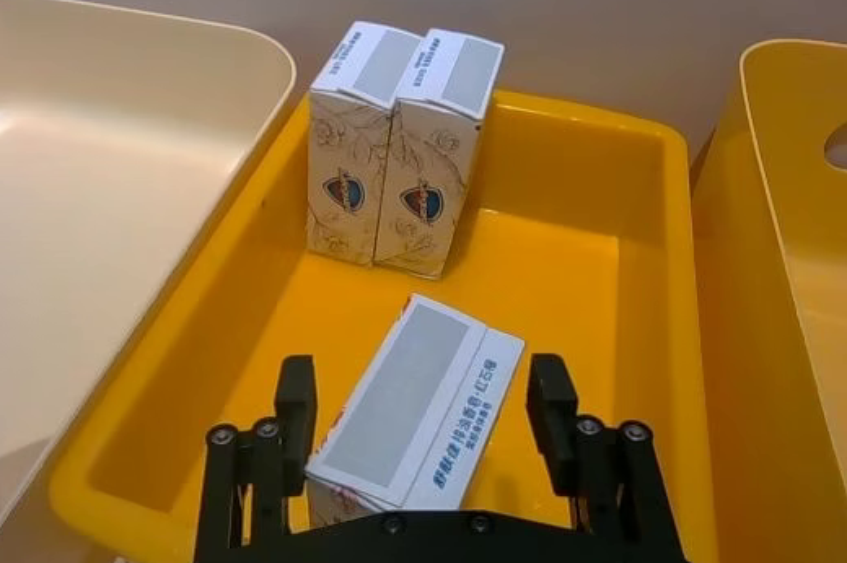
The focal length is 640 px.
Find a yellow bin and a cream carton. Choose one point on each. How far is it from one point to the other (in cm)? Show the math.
Yellow bin: pixel (570, 257), depth ≈ 33.4 cm
Cream carton: pixel (354, 87), depth ≈ 25.5 cm
Offset in the image plane ≈ 12.9 cm
Depth offset = 33.4 - 25.5 = 7.9 cm
Total distance = √(offset in the image plane² + depth offset²) = √(12.9² + 7.9²) = 15.1 cm
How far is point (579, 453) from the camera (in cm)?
14.3
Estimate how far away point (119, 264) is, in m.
0.326
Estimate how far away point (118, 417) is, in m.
0.188
